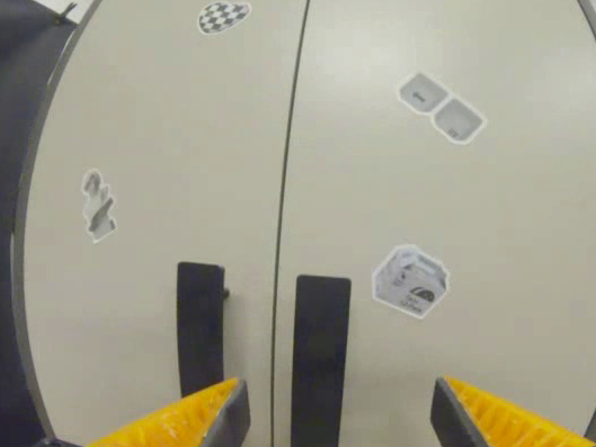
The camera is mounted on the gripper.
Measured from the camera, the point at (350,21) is 235 millimetres away.
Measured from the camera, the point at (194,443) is 93 millimetres away.
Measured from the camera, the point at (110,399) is 241 millimetres away.
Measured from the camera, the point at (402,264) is 212 millimetres away.
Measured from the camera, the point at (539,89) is 203 millimetres away.
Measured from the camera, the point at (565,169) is 195 millimetres away.
